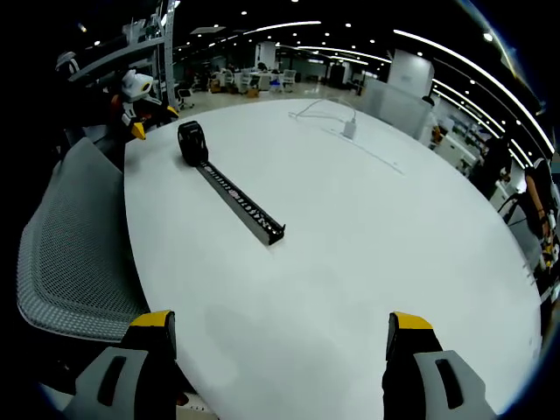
> Is pixel 284,313 located more distant from the camera compared to the case near 192,142? Answer yes or no.
no
> If you measured from the camera, would pixel 168,199 or pixel 332,324 be closer? Tell me briefly.
Pixel 332,324, it seems.
> Could you estimate how far the blade near 241,206 is from the camera? Tell me briefly.
Somewhere near 0.253m.
> Guess how far pixel 392,156 is from the lens. Tell me briefly.
It's roughly 0.422m from the lens.
> whether pixel 166,204 is farther from the viewer than pixel 377,342
Answer yes or no.
yes
> For this image, determine the depth of pixel 136,256. Tell me briefly.
Roughly 0.191m from the viewpoint.
> How distant is pixel 168,199 from the blade near 241,206? Tell me briefly.
The distance is about 0.131m.
